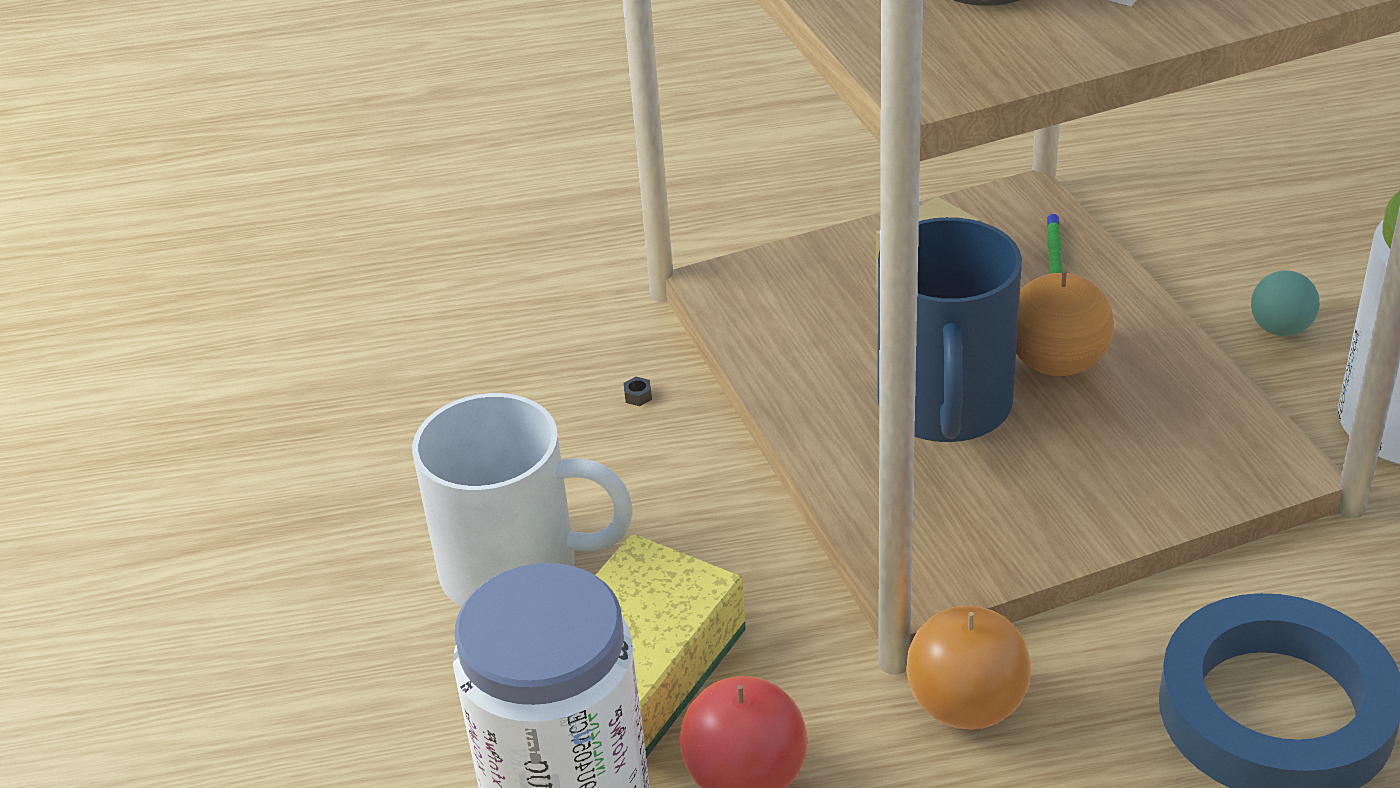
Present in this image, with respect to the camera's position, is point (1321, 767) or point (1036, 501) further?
point (1036, 501)

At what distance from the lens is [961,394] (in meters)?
1.014

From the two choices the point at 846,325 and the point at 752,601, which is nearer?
the point at 752,601

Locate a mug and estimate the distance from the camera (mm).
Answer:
[511,508], 976 mm

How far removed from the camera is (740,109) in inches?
54.89

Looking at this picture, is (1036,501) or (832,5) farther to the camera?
(1036,501)

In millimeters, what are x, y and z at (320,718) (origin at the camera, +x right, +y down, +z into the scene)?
(-193, 165, 975)

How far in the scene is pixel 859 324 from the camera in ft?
3.828

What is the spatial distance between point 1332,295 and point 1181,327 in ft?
0.378

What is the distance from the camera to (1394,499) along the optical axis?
105.0 centimetres

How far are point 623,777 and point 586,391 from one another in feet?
1.179

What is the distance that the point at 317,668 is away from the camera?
100.1 centimetres

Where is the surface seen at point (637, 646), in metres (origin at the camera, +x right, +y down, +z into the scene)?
(-0.031, 0.125, 0.946)

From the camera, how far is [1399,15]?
837mm

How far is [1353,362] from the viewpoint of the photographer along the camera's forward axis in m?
1.063

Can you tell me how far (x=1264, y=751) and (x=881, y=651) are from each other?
0.627ft

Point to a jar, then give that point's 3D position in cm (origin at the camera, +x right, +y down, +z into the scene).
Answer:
[549, 682], at (-6.2, 11.9, 78.9)

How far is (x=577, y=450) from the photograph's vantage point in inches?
44.08

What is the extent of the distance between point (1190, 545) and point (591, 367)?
378mm
